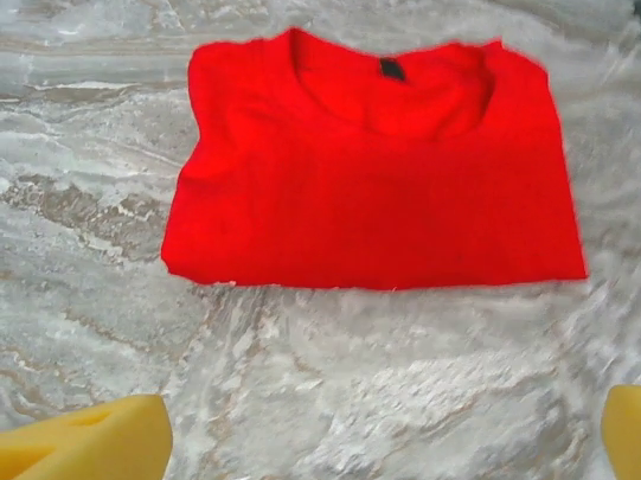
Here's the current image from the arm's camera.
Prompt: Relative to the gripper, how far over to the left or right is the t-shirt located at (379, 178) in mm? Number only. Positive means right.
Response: -1

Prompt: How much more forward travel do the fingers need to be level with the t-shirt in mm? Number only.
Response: 191

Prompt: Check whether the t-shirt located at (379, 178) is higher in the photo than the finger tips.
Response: yes

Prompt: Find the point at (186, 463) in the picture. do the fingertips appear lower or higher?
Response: higher

